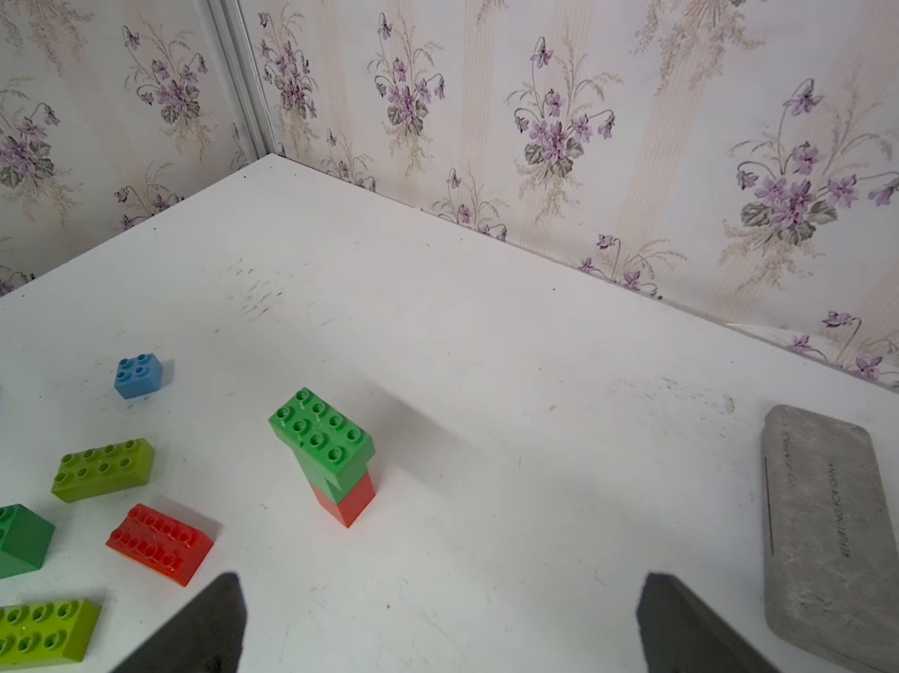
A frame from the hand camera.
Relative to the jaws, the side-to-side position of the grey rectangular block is 259 mm right.
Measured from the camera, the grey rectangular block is 286 mm away.
